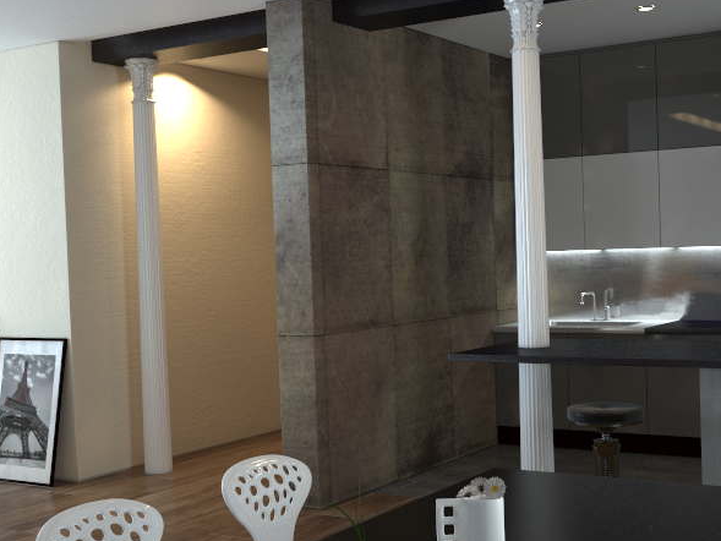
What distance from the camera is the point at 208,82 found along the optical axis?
870 centimetres

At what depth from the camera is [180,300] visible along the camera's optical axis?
8386 mm

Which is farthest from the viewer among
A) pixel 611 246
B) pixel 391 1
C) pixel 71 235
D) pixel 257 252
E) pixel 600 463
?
pixel 257 252

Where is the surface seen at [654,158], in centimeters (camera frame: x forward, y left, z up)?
(790, -217, 83)

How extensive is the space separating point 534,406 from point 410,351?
1.38m

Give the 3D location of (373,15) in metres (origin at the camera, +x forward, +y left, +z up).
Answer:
(6.42, -0.08, 1.50)

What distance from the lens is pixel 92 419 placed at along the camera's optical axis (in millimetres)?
7637

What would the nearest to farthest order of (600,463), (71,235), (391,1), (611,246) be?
(600,463), (391,1), (71,235), (611,246)

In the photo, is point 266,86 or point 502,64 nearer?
point 502,64

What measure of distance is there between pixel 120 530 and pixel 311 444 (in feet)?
3.81

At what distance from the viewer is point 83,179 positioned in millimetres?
7629

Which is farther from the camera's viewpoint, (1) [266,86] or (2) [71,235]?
(1) [266,86]

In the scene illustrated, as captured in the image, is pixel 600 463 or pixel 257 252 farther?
pixel 257 252

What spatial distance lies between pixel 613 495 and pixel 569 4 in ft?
13.7

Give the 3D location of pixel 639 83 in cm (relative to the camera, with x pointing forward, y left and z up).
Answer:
(795, -207, 138)

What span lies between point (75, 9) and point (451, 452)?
383 cm

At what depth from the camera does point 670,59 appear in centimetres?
782

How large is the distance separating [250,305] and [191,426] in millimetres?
1167

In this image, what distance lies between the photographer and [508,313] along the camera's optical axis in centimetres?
846

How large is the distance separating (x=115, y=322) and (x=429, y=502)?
496 centimetres

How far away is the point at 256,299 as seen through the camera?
9128 millimetres

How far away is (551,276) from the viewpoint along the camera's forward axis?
8.79 meters

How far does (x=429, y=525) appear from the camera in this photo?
9.83ft
